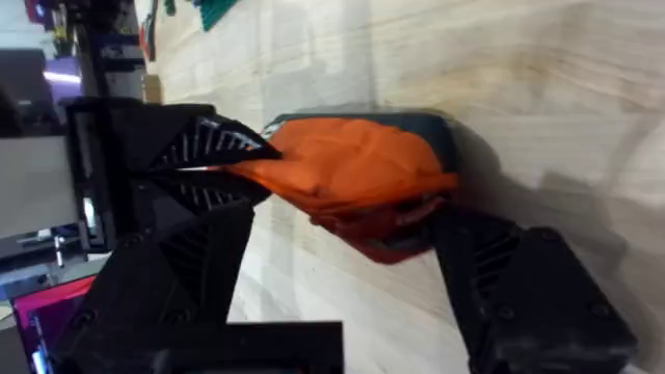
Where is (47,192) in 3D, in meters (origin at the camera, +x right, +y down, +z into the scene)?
(-0.174, 0.007, 0.228)

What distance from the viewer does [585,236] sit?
17.3 cm

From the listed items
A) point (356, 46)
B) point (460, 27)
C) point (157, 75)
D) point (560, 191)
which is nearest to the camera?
point (560, 191)

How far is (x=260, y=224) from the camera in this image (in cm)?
49.8

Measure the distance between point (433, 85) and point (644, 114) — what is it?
0.106m

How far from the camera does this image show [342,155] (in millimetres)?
202

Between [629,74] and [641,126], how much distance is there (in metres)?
0.021

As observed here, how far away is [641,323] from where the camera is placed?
0.529ft

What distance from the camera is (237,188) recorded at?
0.254m

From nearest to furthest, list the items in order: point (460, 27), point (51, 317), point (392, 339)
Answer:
point (460, 27) < point (392, 339) < point (51, 317)

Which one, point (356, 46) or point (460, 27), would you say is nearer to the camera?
point (460, 27)

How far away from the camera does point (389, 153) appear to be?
0.630 ft

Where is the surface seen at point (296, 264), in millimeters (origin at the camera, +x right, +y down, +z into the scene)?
(-46, 95, 430)

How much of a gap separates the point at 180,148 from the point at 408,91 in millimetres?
152

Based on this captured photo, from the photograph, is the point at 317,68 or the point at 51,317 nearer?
the point at 317,68

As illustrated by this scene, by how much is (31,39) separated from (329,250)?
5241mm

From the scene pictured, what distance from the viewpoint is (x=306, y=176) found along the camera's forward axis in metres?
0.200

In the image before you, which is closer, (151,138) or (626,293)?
(626,293)

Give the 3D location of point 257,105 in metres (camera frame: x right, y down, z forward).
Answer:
(-0.092, -0.087, 0.440)

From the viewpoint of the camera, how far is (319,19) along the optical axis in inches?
12.16

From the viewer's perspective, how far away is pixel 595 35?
15.6cm

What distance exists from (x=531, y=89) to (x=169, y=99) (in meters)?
0.742

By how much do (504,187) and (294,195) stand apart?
112 mm
